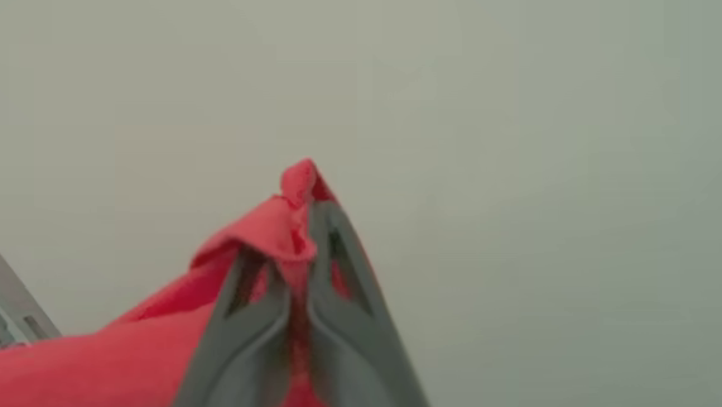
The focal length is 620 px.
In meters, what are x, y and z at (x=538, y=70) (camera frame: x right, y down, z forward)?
(0.125, -0.095, 0.460)

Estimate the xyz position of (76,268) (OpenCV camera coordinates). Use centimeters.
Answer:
(-21.9, 5.1, 45.9)

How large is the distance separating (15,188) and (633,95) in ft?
1.499

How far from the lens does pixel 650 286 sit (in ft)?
1.866

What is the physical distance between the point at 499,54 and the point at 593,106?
87 millimetres

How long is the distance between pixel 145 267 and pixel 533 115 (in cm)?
31.3

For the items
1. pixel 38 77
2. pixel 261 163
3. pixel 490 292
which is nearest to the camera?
pixel 38 77

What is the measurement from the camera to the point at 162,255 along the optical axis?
1.533 ft

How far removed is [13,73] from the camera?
387 millimetres

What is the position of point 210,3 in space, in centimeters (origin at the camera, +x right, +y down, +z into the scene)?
(-9.8, -13.1, 39.3)

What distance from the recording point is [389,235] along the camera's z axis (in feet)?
1.627

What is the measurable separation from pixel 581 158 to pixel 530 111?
0.197 feet

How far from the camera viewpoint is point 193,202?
45.2 cm

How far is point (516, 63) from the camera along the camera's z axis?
45.5cm

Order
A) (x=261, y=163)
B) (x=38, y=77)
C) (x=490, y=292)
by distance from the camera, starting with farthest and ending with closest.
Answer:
(x=490, y=292)
(x=261, y=163)
(x=38, y=77)

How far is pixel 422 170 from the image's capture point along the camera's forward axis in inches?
18.76

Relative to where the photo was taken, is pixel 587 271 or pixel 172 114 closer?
pixel 172 114

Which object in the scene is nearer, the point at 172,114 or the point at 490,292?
the point at 172,114

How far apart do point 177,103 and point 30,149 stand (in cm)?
11.0

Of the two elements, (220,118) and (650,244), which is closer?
(220,118)

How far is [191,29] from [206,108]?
2.17 inches

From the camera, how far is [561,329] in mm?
572

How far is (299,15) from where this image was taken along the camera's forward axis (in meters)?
0.408
